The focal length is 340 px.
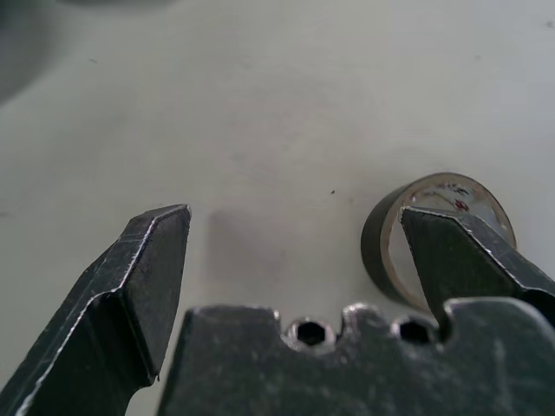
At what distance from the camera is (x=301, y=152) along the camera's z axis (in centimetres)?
12.7

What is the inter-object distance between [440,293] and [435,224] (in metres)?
0.017

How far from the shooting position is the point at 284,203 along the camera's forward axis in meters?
0.123

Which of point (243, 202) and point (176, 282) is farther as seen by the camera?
point (243, 202)

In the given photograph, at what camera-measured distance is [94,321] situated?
0.056 meters

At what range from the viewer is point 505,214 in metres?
0.113

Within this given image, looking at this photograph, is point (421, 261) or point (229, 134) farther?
point (229, 134)

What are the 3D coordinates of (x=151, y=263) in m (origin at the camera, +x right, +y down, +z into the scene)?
(-0.025, 0.012, 0.070)

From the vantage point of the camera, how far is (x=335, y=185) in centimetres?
12.7

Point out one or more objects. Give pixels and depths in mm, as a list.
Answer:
- black tape roll [379,242]: 110 mm

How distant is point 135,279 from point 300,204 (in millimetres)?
72

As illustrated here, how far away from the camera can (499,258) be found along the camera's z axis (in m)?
0.066

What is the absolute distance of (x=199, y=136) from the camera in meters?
0.123

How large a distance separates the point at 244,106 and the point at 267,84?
12mm

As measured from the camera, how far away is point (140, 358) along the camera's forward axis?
0.065 metres

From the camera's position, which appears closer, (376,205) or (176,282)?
(176,282)

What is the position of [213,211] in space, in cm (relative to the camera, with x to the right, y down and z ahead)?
(-2.1, 0.2, 11.9)

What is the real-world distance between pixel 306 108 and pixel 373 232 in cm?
5.3
